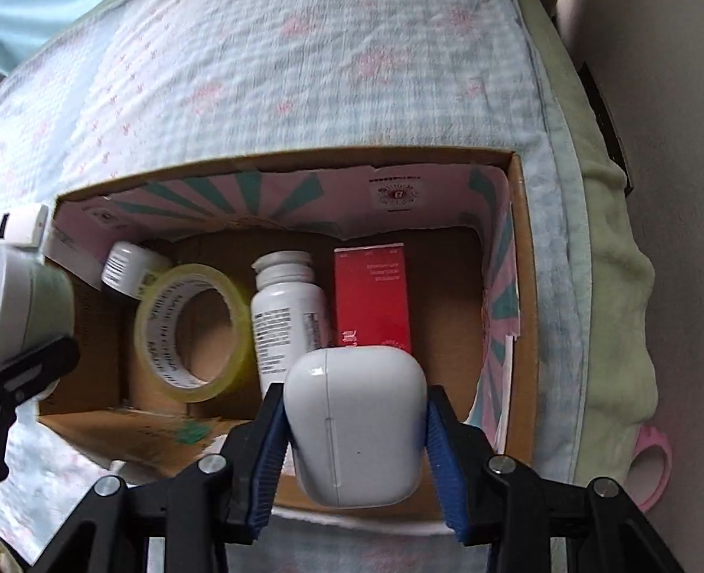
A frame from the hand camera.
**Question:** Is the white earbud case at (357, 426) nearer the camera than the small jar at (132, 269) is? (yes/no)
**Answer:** yes

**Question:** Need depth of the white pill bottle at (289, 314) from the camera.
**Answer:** About 19.4 cm.

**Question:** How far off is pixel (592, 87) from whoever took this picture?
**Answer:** Estimated at 39.9 cm.

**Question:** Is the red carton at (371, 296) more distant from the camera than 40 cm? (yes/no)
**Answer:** no

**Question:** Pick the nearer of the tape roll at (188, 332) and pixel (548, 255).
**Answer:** Pixel (548, 255) sits closer.

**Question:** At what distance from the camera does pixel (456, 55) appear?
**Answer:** The camera is 24.4 cm from pixel (456, 55).

